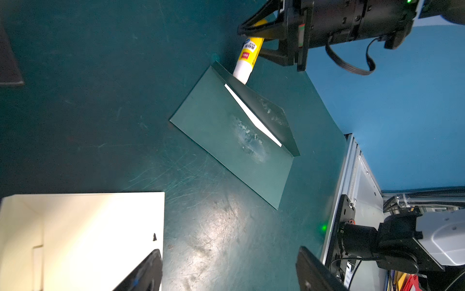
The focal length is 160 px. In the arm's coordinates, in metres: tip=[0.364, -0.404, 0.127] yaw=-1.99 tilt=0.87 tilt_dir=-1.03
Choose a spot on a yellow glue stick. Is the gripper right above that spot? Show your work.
Yellow glue stick: at (252, 45)
Where the gripper would land: (175, 222)
Error right in the image ≈ 0.084 m
Error up in the image ≈ 0.227 m
Image right, in the arm's axes = (cos(yaw), sin(yaw)) = (cos(-1.99), sin(-1.99)) = (-0.407, -0.913)
Image up, in the arm's axes = (-sin(yaw), cos(yaw)) = (0.913, -0.407)
Move = error right * image right + error up * image up = 0.084 * (-0.407, -0.913) + 0.227 * (0.913, -0.407) = (0.173, -0.169) m
Goal = tip + move = (0.364, -0.404) + (0.173, -0.169) = (0.537, -0.573) m
Distance to move = sqrt(0.173^2 + (-0.169)^2) = 0.242 m
Lined up (within 0.02 m)? 0.242 >= 0.02, so no
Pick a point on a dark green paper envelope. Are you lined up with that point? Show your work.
Dark green paper envelope: at (210, 117)
Where the gripper would land: (175, 222)
Error right in the image ≈ 0.041 m
Error up in the image ≈ 0.129 m
Image right, in the arm's axes = (cos(yaw), sin(yaw)) = (cos(-1.99), sin(-1.99)) = (-0.407, -0.913)
Image up, in the arm's axes = (-sin(yaw), cos(yaw)) = (0.913, -0.407)
Move = error right * image right + error up * image up = 0.041 * (-0.407, -0.913) + 0.129 * (0.913, -0.407) = (0.101, -0.090) m
Goal = tip + move = (0.364, -0.404) + (0.101, -0.090) = (0.465, -0.494) m
Distance to move = sqrt(0.101^2 + (-0.090)^2) = 0.135 m
Lined up (within 0.02 m)? 0.135 >= 0.02, so no
